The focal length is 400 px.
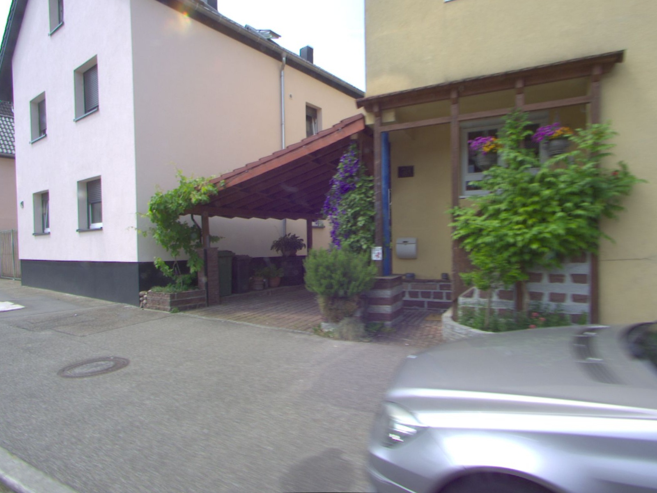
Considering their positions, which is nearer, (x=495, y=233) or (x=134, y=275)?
(x=495, y=233)

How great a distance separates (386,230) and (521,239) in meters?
2.23

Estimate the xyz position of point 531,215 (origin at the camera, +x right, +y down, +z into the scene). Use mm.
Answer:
(2635, -390, 5235)

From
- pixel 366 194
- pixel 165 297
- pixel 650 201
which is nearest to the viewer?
pixel 650 201

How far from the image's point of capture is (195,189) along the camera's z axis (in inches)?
323

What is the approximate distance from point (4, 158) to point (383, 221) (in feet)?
63.0

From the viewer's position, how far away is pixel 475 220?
503cm

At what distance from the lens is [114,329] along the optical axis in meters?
6.71

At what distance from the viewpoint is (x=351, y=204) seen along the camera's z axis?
22.0 feet

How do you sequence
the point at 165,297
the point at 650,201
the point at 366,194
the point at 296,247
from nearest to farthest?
the point at 650,201
the point at 366,194
the point at 165,297
the point at 296,247

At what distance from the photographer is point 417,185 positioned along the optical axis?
774 centimetres

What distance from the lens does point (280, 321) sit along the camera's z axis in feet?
23.5

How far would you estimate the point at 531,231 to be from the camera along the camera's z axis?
5131 mm

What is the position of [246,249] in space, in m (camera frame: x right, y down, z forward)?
(-2.30, 0.09, 11.27)

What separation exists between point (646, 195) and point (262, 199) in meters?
7.41

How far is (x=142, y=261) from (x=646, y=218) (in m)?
9.04

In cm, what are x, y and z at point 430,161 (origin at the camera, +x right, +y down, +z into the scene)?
(192, -153, 761)

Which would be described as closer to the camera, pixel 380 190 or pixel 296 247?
pixel 380 190

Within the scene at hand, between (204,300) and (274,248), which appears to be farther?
(274,248)

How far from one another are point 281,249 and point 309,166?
11.3 ft

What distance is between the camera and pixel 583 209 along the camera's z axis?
197 inches

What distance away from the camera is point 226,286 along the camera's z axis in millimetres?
9613

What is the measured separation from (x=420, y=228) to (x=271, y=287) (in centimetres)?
494
